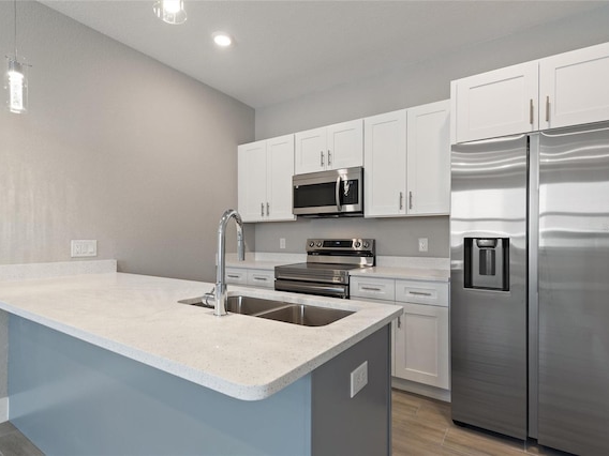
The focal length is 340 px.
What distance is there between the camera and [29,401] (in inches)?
76.1

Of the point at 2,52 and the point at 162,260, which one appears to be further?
the point at 162,260

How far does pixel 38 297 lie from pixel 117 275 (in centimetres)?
90

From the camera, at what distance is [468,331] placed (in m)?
2.14

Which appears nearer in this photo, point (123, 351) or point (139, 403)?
point (123, 351)

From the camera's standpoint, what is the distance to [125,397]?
1347 mm

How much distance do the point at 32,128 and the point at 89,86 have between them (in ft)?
1.83

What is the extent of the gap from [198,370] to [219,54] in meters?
2.90

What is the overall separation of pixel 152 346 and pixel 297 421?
45 cm

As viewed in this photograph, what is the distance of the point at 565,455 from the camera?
6.27 feet

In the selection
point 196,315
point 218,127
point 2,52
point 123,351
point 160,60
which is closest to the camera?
point 123,351

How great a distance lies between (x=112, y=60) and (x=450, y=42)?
2.76m

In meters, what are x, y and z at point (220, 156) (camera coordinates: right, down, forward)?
(-0.93, -0.79, 3.74)

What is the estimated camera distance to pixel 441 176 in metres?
2.71

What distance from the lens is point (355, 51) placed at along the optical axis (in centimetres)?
295

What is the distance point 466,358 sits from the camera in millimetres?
2149

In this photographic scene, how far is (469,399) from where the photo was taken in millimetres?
2136

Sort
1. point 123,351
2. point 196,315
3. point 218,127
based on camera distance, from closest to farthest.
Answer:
point 123,351 < point 196,315 < point 218,127

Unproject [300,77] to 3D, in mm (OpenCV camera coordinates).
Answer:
(-40, -1515, 3410)

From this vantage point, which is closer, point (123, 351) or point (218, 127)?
point (123, 351)

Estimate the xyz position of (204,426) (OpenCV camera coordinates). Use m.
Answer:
(-0.33, 0.65, 1.11)

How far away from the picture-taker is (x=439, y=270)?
9.48ft

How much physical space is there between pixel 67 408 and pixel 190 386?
101 centimetres
